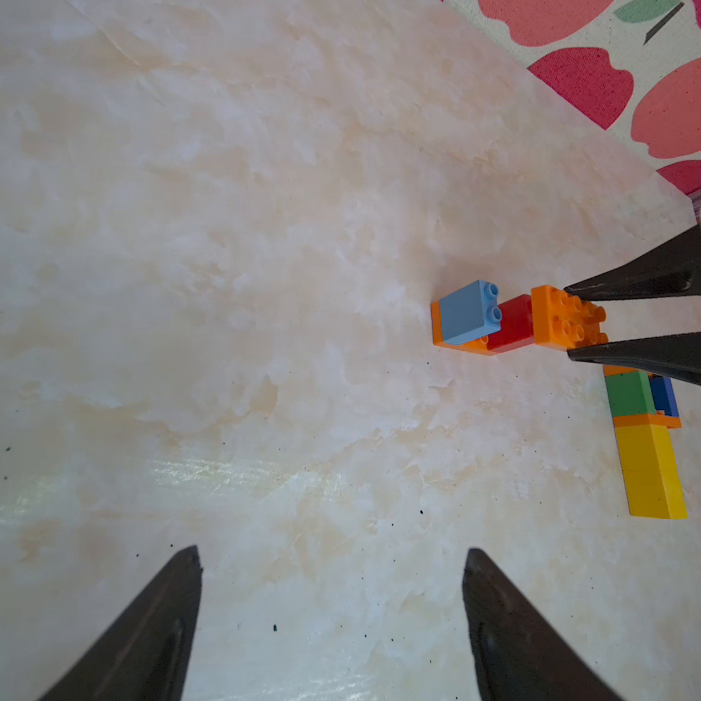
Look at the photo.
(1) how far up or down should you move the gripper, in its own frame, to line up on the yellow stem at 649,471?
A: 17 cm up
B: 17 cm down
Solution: B
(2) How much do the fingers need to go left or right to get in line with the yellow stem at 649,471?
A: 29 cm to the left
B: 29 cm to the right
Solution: B
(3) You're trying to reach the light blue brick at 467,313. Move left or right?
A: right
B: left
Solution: A
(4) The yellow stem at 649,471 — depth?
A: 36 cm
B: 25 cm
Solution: A
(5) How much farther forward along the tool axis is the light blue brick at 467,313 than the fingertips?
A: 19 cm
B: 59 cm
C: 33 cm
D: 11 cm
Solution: A
